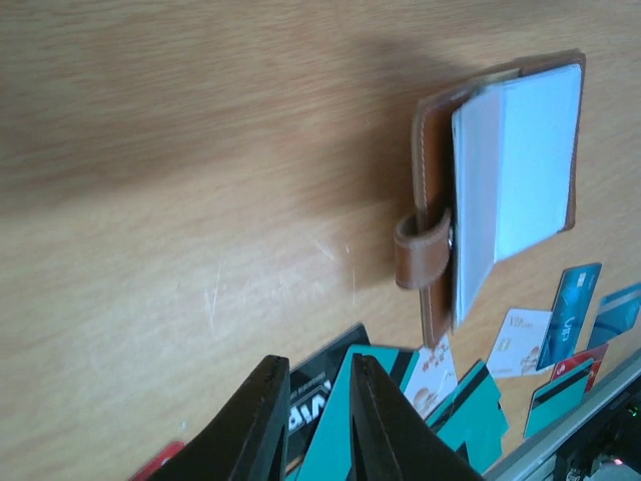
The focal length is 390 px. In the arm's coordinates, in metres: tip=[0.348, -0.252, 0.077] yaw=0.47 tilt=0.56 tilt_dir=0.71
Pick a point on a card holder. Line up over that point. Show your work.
Card holder: pixel (426, 235)
Going straight down, the gripper lands at: (229, 276)
Offset right in the picture ≈ 0.056 m
Offset up in the picture ≈ 0.020 m
Picture right, in the arm's axes = (cos(yaw), sin(yaw)) = (cos(0.47), sin(0.47)) = (0.892, 0.453)
Picture up, in the arm's axes = (-sin(yaw), cos(yaw)) = (-0.453, 0.892)
Move = offset right · picture right + offset up · picture up = 0.056 · (0.892, 0.453) + 0.020 · (-0.453, 0.892) = (0.041, 0.043) m
Target = tip + move = (0.348, -0.252) + (0.041, 0.043) = (0.389, -0.209) m
Length of the move = √(0.041² + 0.043²) = 0.059 m
Lined up before moving (within 0.02 m)? 0.059 ≥ 0.02, so no
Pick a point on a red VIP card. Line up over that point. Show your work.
Red VIP card: pixel (597, 353)
Going straight down, the gripper lands at: (229, 276)
Offset right in the picture ≈ 0.336 m
Offset up in the picture ≈ -0.152 m
Picture right, in the arm's axes = (cos(yaw), sin(yaw)) = (cos(0.47), sin(0.47)) = (0.892, 0.453)
Picture up, in the arm's axes = (-sin(yaw), cos(yaw)) = (-0.453, 0.892)
Move = offset right · picture right + offset up · picture up = 0.336 · (0.892, 0.453) + (-0.152) · (-0.453, 0.892) = (0.369, 0.017) m
Target = tip + move = (0.348, -0.252) + (0.369, 0.017) = (0.717, -0.235) m
Length of the move = √(0.369² + 0.017²) = 0.369 m
Lined up before moving (within 0.02 m)? 0.369 ≥ 0.02, so no
